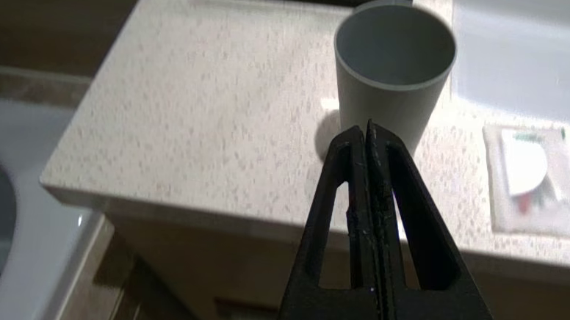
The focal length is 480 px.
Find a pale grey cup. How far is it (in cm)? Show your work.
Position in the image: (395, 42)
Edge pixels: (335, 48), (440, 91)
Span in pixels = √((440 - 335)² + (91 - 48)²) = 113 px
Physical span ≈ 7.3 cm
Depth = focal length × physical span / span in pixels = 480 × 7.3 / 113 = 31.0 cm
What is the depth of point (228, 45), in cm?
44.6
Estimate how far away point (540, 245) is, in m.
0.340
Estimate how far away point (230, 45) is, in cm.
44.5
